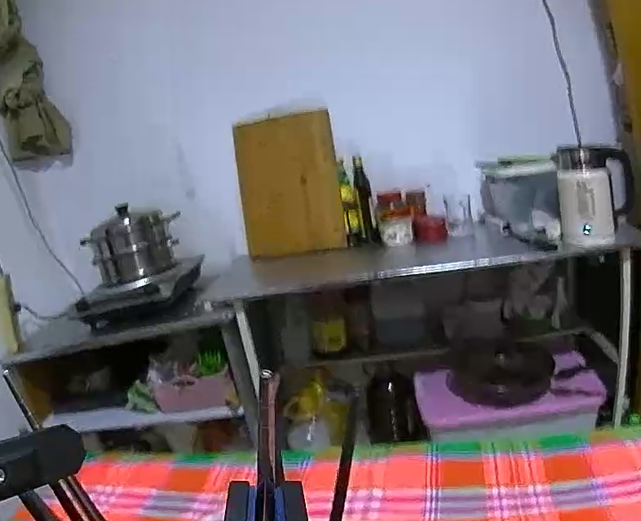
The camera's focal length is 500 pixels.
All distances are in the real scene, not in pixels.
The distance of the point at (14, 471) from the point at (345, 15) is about 160 cm.
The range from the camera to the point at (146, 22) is 150 cm.
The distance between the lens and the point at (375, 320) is 153 cm.
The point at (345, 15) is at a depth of 147 cm.
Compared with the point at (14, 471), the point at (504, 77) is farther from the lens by 134 cm.
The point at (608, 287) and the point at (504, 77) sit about 71 cm from each other.
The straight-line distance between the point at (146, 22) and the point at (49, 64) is 39 cm.
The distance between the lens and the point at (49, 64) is 153 cm.
